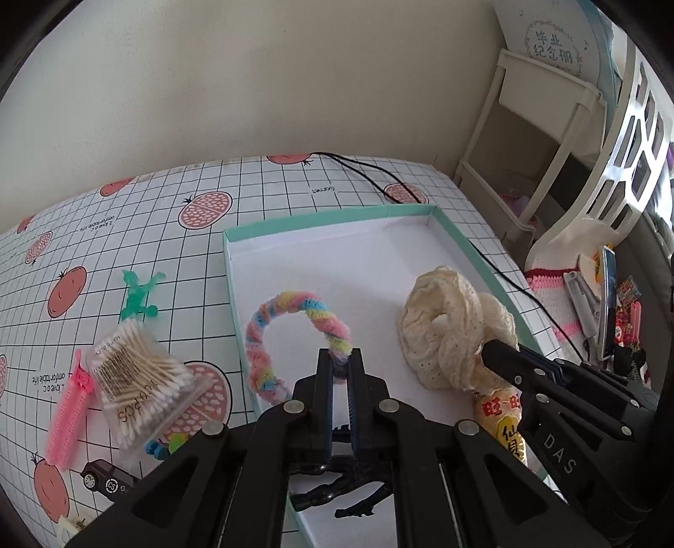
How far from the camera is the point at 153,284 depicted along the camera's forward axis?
7.45 inches

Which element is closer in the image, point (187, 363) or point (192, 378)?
point (192, 378)

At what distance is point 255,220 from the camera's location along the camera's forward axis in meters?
0.258

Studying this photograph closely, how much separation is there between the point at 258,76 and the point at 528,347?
1.601ft

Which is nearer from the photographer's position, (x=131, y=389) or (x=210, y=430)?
(x=210, y=430)

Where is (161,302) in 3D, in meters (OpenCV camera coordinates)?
(-0.150, 0.011, 0.187)

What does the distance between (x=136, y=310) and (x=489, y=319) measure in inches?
10.48

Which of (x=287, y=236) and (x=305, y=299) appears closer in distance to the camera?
(x=305, y=299)

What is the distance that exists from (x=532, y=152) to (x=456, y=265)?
473 millimetres

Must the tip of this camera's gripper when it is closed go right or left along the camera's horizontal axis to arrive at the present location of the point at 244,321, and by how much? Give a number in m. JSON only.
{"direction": "left", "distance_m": 0.069}

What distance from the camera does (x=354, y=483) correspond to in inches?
4.56

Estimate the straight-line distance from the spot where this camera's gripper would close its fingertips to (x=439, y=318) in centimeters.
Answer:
8.7

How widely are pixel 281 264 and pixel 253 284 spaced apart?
32 millimetres

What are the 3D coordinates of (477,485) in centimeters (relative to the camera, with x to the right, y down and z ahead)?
(3.3, 4.6, 4.1)

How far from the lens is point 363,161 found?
1.207 ft

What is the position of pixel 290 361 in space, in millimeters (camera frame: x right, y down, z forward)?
(-32, 50, 176)

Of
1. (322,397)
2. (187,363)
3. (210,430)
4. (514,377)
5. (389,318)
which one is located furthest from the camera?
(389,318)

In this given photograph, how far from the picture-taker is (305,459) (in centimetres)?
6.3

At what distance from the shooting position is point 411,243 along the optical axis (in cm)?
26.7

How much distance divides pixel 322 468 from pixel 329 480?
20 millimetres

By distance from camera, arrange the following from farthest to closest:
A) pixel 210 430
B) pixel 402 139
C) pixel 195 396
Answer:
pixel 402 139 → pixel 195 396 → pixel 210 430

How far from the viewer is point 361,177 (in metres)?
0.340

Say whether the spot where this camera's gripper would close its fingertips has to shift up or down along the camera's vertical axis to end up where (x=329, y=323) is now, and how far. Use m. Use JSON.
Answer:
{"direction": "up", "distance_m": 0.020}

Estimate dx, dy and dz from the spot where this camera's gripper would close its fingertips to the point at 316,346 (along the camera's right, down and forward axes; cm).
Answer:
(-1.4, 0.7, 5.5)

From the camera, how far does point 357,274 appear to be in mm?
231

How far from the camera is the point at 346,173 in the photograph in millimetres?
341

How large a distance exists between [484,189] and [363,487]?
1.599 ft
